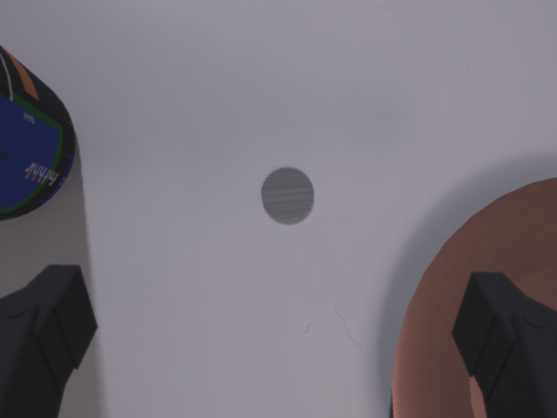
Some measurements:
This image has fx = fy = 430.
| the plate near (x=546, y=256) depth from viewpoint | 20.6 centimetres |
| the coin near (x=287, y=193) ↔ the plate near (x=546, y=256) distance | 12.7 centimetres |
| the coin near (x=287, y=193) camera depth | 19.7 centimetres |
